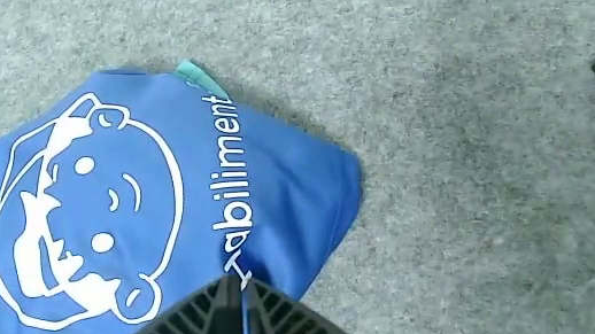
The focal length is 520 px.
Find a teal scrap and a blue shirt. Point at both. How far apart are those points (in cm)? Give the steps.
Teal scrap: at (194, 71), depth ≈ 33.8 cm
Blue shirt: at (80, 234), depth ≈ 27.7 cm
Gap across the image ≈ 11.4 cm
Depth gap = 33.8 − 27.7 = 6.1 cm
Distance = √(gap across the image² + depth gap²) = √(11.4² + 6.1²) = 12.9 cm
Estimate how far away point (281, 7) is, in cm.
34.4
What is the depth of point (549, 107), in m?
0.295
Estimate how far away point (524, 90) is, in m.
0.300
